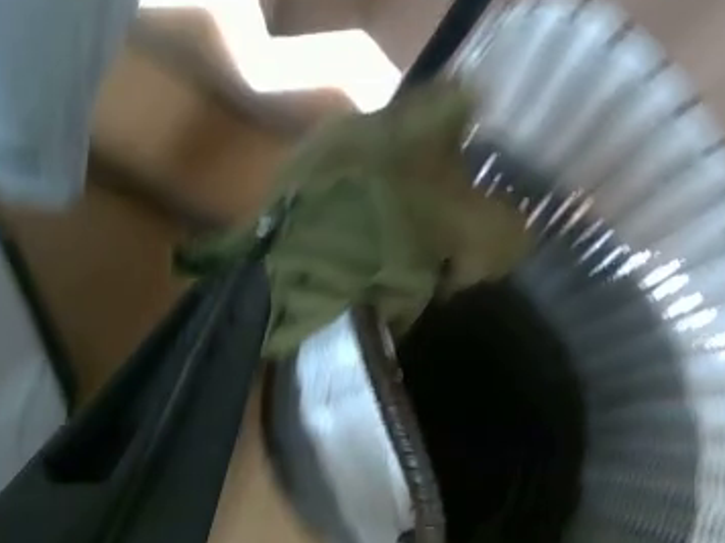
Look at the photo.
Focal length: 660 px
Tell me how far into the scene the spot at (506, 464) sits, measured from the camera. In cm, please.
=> Roughly 73.0 cm.
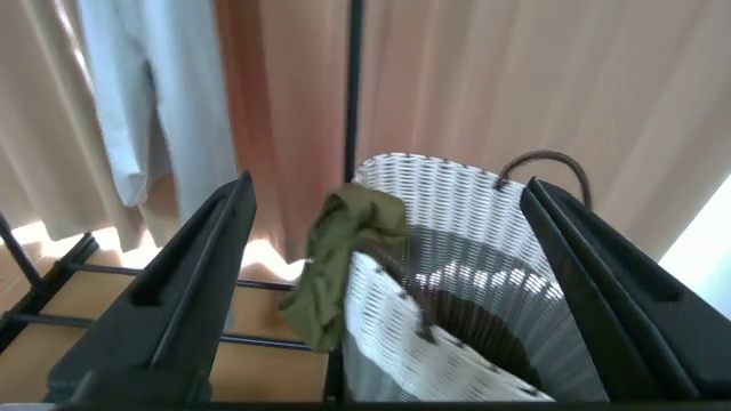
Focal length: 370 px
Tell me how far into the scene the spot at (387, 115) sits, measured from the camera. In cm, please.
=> Roughly 73.7 cm.
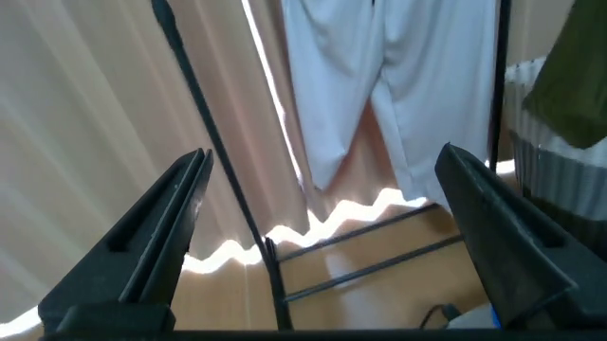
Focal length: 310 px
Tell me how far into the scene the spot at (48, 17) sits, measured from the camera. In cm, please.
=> Roughly 67.7 cm.
